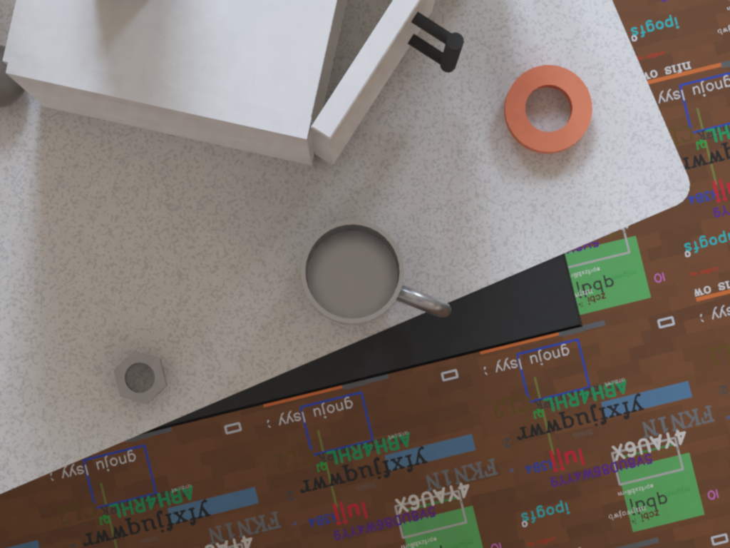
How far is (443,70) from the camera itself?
2.050 m

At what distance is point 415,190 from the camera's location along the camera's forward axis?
6.871ft

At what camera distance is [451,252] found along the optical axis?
6.867 ft

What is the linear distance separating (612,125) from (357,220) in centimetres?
20.7

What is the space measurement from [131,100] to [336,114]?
0.125m

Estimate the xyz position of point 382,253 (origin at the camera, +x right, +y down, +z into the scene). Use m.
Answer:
(0.012, -0.014, 2.089)

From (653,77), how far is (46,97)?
3.034 feet

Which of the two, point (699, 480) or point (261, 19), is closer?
point (261, 19)

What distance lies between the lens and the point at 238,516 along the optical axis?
9.115ft

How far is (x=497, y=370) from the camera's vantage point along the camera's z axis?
109.60 inches

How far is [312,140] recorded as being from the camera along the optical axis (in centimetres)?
199.3

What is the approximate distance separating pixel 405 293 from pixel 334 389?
0.775m

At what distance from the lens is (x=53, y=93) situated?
1954mm

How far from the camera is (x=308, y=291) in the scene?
200.4 cm

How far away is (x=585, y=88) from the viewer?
81.82 inches

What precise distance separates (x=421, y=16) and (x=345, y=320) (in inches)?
8.45

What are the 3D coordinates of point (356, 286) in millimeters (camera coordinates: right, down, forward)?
(-6, 8, 2088)

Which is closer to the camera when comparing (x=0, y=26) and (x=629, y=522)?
(x=0, y=26)

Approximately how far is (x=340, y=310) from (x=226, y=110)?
0.864ft

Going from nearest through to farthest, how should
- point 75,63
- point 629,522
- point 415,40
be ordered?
point 75,63, point 415,40, point 629,522

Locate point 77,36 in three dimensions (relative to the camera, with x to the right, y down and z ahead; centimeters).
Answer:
(-17.5, -14.5, 186.7)

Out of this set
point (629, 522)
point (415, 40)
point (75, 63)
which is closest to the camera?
point (75, 63)
